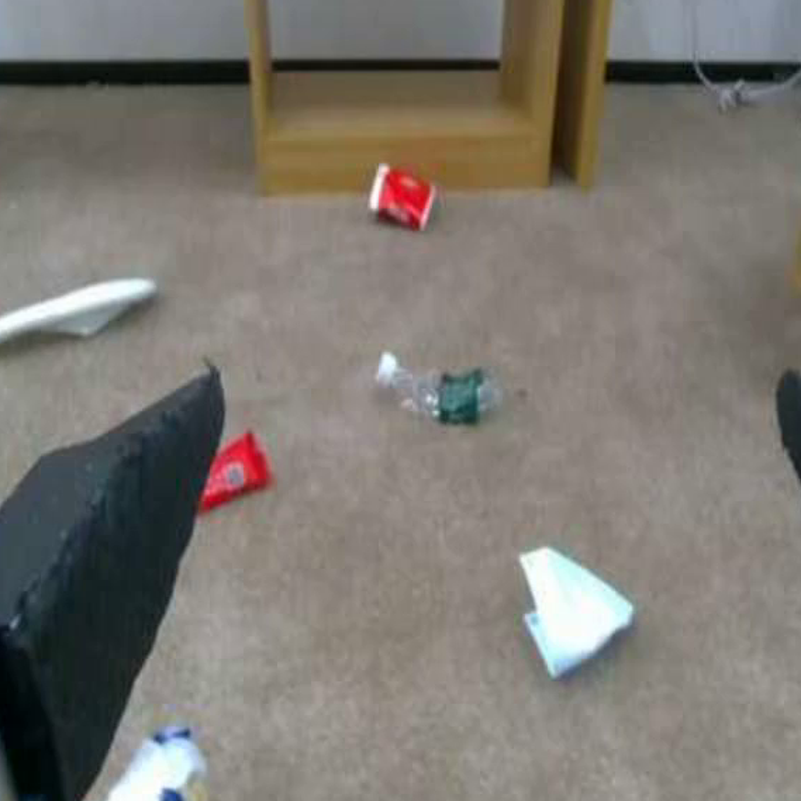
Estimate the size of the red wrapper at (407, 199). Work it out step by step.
Actual size ≈ 10.9 cm
Endpoints: (374, 187), (430, 208)
Size in the image = √((430 − 374)² + (208 − 187)²) = 60 px
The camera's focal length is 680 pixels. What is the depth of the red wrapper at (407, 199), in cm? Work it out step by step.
Depth = focal length × actual size ÷ size in the image = 680 × 10.9 ÷ 60 = 123.5 cm
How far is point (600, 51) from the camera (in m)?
1.315
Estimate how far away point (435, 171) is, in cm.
136.6
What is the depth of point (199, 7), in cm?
176.8
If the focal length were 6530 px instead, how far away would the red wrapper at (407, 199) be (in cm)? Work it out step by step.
Depth = focal length × actual size ÷ size in the image = 6530 × 10.9 ÷ 60 = 1186.3 cm
